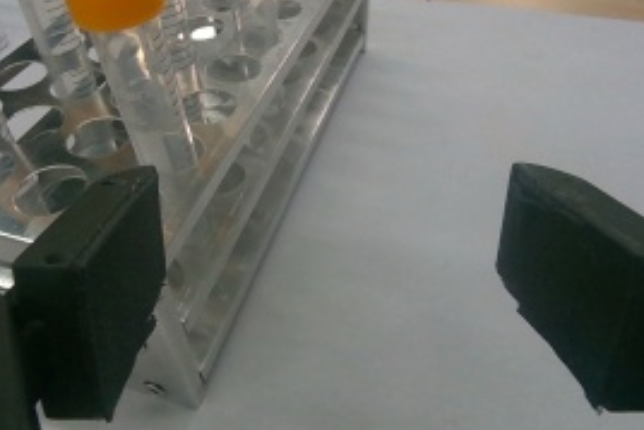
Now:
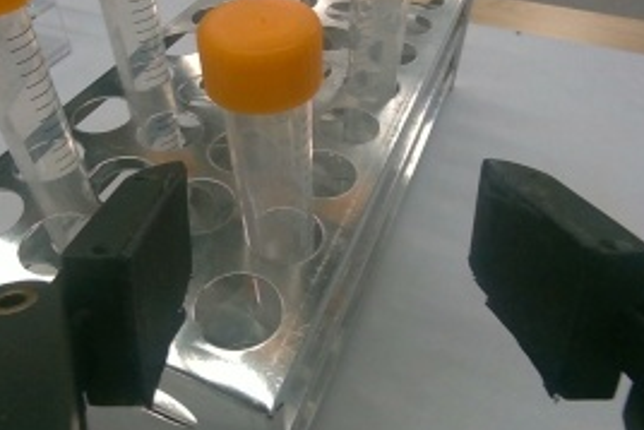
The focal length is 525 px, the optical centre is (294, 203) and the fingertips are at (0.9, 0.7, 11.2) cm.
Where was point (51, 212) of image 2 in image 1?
out of view
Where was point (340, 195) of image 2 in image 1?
[220, 121]
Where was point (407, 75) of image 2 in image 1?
[290, 25]
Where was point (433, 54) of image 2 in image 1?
[317, 7]
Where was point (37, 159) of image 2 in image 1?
out of view
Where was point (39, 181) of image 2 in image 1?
out of view
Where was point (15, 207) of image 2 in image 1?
out of view
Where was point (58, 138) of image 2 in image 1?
out of view
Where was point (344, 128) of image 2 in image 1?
[230, 70]
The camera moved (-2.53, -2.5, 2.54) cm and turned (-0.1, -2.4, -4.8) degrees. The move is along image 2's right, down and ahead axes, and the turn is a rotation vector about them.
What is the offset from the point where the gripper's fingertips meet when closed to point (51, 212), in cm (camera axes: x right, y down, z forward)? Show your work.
Same point in image 1: out of view, so can't triangulate
Depth ~ 13.0 cm
Right of the camera = (x - centre x) * depth / focal length = (51 - 294) * 13.0 / 525 = -6.0 cm
Down from the camera = (y - centre y) * depth / focal length = (212 - 203) * 13.0 / 525 = 0.2 cm
Offset = (right, down, depth) - fingertips = (-6.0, 0.2, 13.0) - (0.9, 0.7, 11.2) = (-6.9, -0.5, 1.8) cm
Is that point where the fingertips would close? no
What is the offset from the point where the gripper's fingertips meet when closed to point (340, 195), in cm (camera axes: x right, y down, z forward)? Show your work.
Same point in image 1: (220, 121)
Lens distortion: small
Corrected for the turn = (220, 121) rotated by (0.1, 2.4, 4.8) degrees = (249, 115)
Parallax in x = 249 - 340 = -91 px
Pixels from centre = 249 - 294 = -45 px
Depth = (focal length * move right - pixels from centre * move ahead) / parallax = (525 * (-2.53) - (-45) * 2.54) / (-91) = (-1328.25 - (-114.3)) / (-91) = -1213.95 / (-91) = 13.3 cm
Right of the camera = (x - centre x) * depth / focal length = (340 - 294) * 13.3 / 525 = 1.2 cm
Down from the camera = (y - centre y) * depth / focal length = (195 - 203) * 13.3 / 525 = -0.2 cm
Offset = (right, down, depth) - fingertips = (1.2, -0.2, 13.3) - (0.9, 0.7, 11.2) = (0.3, -0.9, 2.1) cm
Is that point where the fingertips would close? no
